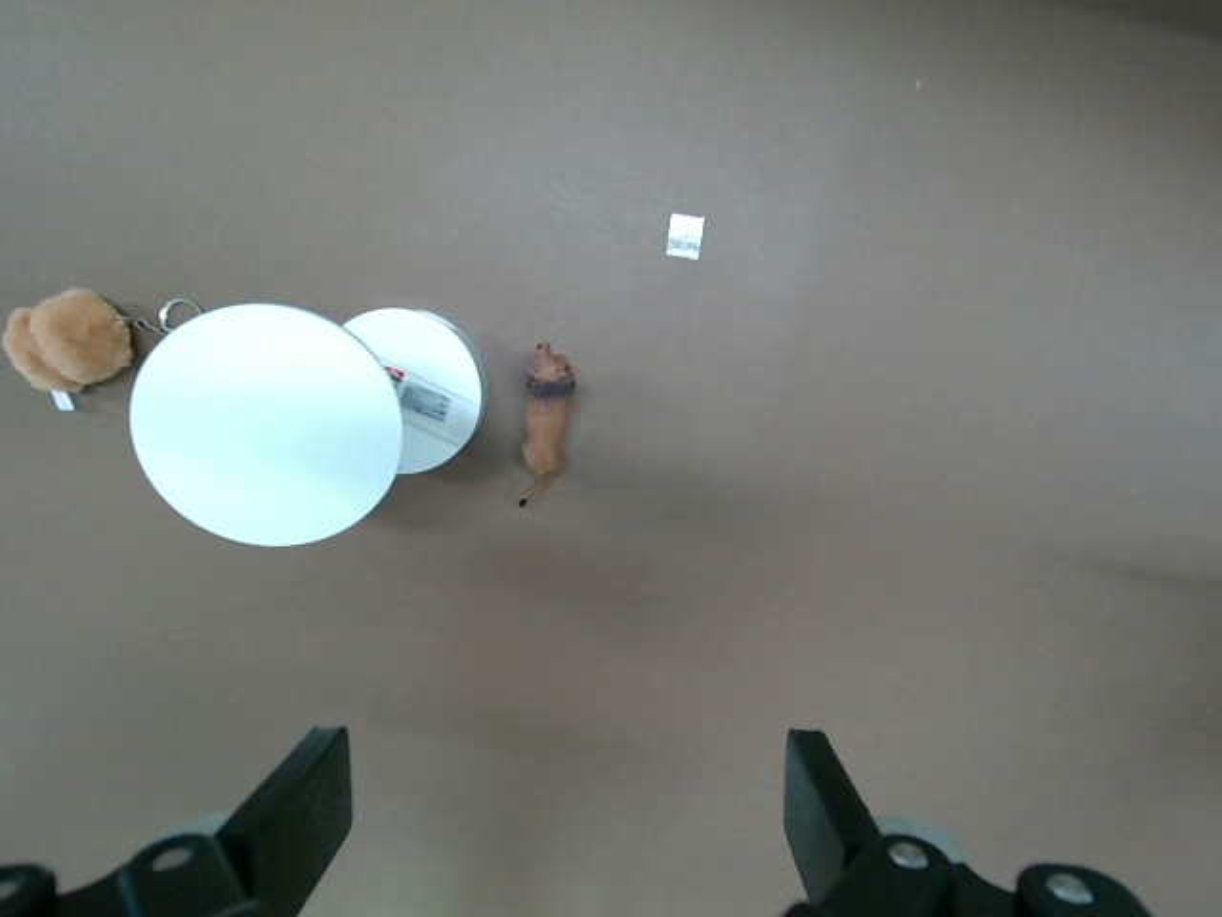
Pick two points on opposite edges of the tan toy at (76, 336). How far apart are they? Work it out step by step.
Real size ≈ 7.7 cm
Opposite edges: (13, 365), (121, 316)
Size in the image = sqrt((121 - 13)^2 + (365 - 316)^2) = 119 px
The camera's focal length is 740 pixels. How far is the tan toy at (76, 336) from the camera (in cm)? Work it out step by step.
Depth = focal length * real size / size in the image = 740 * 7.7 / 119 = 47.9 cm
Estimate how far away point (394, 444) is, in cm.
35.3
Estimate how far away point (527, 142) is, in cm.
52.1
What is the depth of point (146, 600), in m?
0.580
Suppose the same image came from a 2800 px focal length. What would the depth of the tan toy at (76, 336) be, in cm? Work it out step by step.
Depth = focal length * real size / size in the image = 2800 * 7.7 / 119 = 181.2 cm
